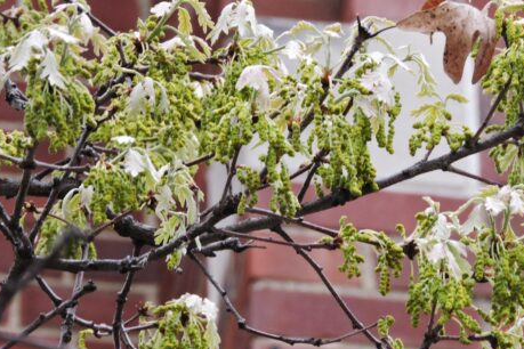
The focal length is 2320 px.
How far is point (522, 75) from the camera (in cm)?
133.7
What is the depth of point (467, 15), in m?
1.378
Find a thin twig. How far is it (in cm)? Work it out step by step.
Location: (267, 334)
Edges: (190, 257), (365, 332)
Apparent size = √((365 − 190)² + (332 − 257)²) = 190 px
True size ≈ 12.0 cm
Depth = focal length × true size ÷ apparent size = 2320 × 12.0 ÷ 190 = 146.5 cm
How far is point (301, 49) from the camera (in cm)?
141.5
